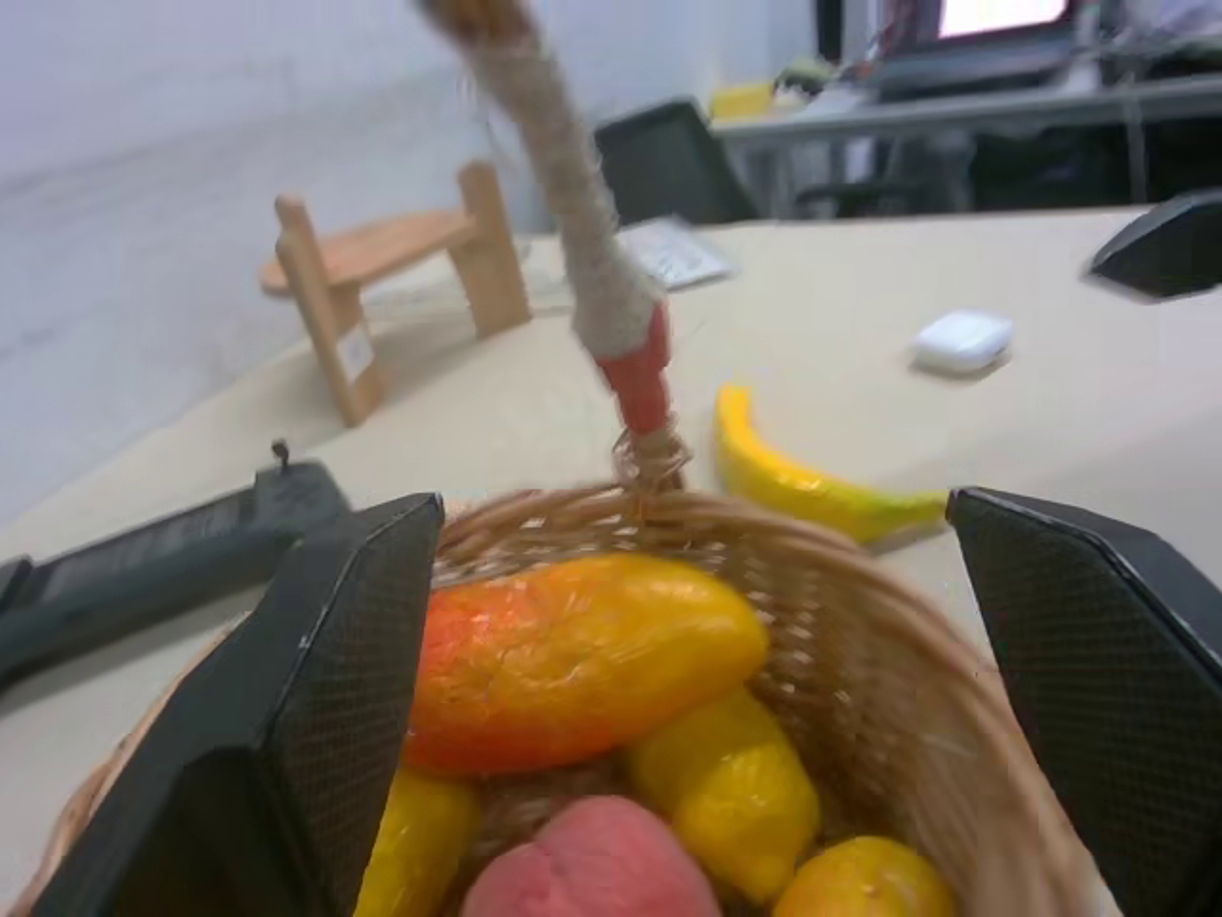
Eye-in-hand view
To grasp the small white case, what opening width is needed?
Approximately 5.5 cm
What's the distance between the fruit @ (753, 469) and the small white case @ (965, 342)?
Approximately 17.0 cm
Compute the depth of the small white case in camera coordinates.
Approximately 44.6 cm
